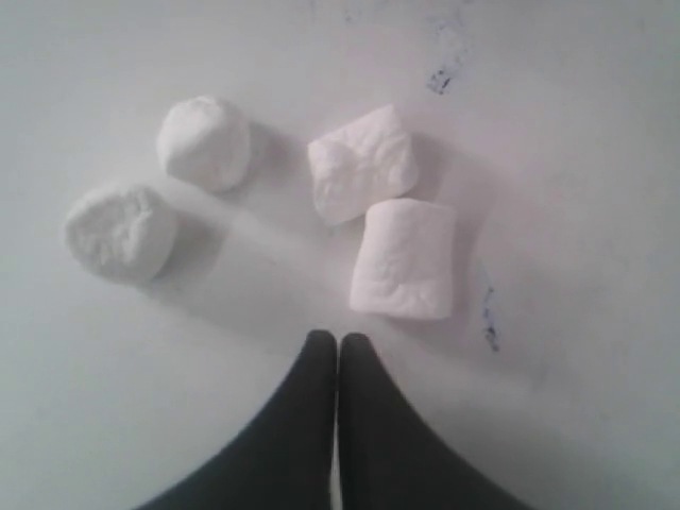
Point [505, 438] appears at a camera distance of 131 millimeters.
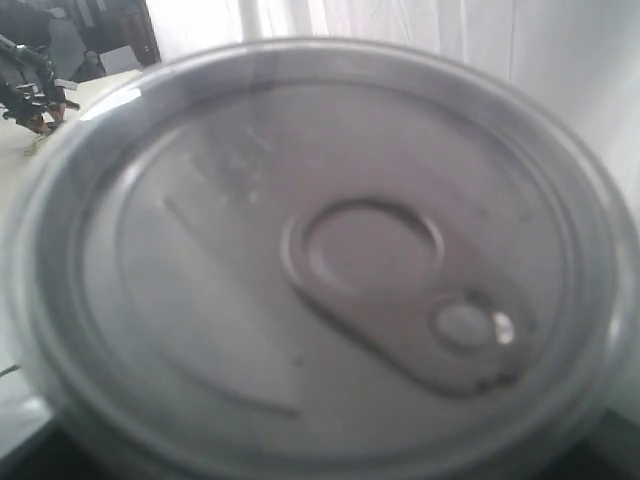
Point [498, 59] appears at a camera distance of 530 millimeters.
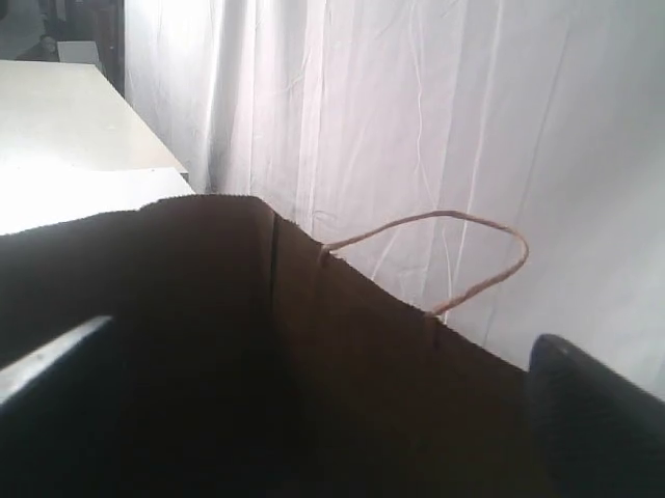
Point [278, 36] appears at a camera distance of 839 millimeters.
